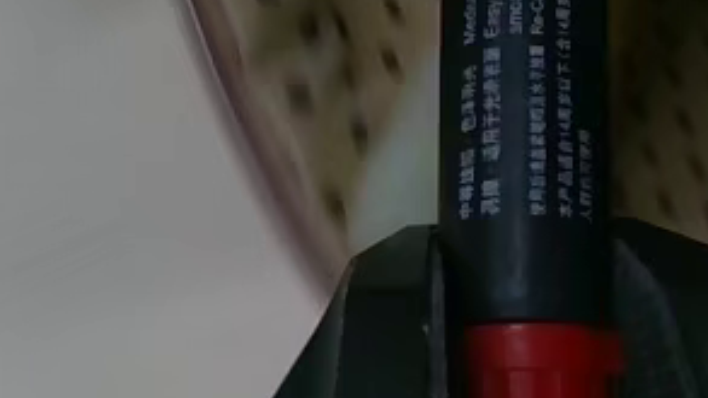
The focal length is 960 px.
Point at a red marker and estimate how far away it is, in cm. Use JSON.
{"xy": [523, 27], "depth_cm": 9.6}
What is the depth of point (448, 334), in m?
0.089
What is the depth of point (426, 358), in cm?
7.2
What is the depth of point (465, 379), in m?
0.087
